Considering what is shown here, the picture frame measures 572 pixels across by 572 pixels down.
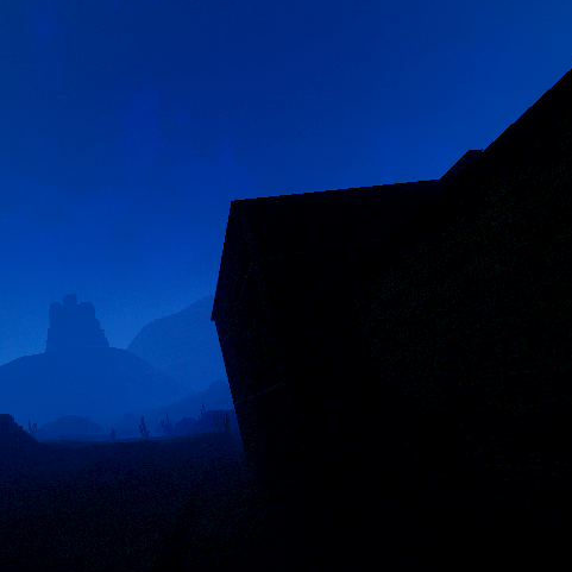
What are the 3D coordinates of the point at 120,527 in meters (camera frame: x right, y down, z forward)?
(-8.36, 12.36, 20.65)

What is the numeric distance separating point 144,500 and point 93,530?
6.38 metres

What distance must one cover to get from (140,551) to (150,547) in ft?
1.29

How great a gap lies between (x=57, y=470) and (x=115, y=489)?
1529cm

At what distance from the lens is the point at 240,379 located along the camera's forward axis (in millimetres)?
20556

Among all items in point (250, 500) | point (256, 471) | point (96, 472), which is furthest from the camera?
point (96, 472)

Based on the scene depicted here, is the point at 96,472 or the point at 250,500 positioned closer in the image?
the point at 250,500

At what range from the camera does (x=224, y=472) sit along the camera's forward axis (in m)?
32.6

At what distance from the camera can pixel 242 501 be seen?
20371 mm

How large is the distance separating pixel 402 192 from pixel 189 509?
19250mm

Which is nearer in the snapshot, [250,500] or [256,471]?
[250,500]

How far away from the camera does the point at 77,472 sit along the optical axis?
123 ft

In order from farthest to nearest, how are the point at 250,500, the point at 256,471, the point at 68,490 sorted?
the point at 68,490, the point at 256,471, the point at 250,500

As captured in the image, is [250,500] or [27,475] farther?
[27,475]

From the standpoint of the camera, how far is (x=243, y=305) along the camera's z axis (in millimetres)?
16035

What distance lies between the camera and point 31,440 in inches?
1934

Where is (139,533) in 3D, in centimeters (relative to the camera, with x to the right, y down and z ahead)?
(-746, 1279, 2076)

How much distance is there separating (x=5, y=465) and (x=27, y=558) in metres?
31.0

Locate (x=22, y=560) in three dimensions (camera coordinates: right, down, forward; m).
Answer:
(-9.98, 10.48, 15.79)

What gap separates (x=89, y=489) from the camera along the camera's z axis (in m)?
28.1

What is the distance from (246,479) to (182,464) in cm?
1281

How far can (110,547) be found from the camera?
59.8 feet

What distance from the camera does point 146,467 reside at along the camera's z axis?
38.9 meters
